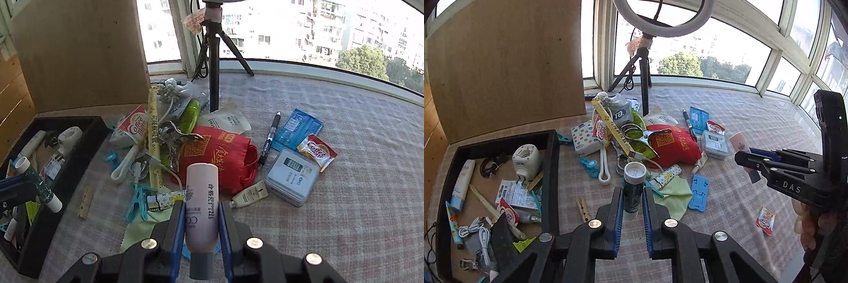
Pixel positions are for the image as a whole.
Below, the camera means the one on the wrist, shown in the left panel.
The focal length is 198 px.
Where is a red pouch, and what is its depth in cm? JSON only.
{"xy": [220, 155], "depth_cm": 26.8}
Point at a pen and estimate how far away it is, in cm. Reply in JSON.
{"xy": [270, 140], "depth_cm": 31.2}
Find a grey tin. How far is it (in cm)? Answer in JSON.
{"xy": [291, 178], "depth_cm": 25.0}
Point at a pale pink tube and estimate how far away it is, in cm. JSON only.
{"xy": [200, 184], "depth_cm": 11.6}
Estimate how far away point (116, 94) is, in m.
0.450
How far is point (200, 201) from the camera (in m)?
0.112
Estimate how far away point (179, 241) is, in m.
0.087
